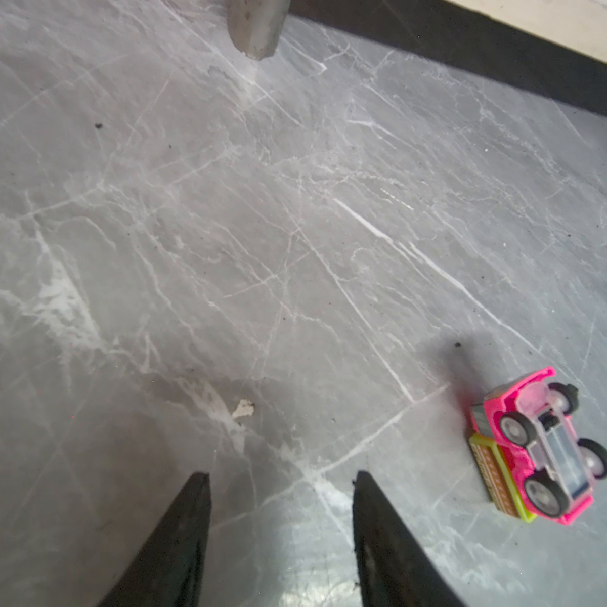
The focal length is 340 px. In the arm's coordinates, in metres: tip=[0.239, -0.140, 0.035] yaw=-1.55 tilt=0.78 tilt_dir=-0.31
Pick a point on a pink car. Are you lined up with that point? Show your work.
Pink car: pixel (558, 464)
Going straight down, the gripper lands at: (256, 474)
Error right in the image ~ 0.100 m
Error up in the image ~ 0.002 m
Image right, in the arm's axes = (cos(yaw), sin(yaw)) = (cos(-1.55), sin(-1.55)) = (0.021, -1.000)
Image up, in the arm's axes = (-sin(yaw), cos(yaw)) = (1.000, 0.021)
Move = error right * image right + error up * image up = 0.100 * (0.021, -1.000) + 0.002 * (1.000, 0.021) = (0.004, -0.100) m
Target = tip + move = (0.239, -0.140) + (0.004, -0.100) = (0.243, -0.240) m
Distance to move = sqrt(0.004**2 + (-0.100)**2) = 0.100 m
Lined up (within 0.02 m)? 0.100 >= 0.02, so no
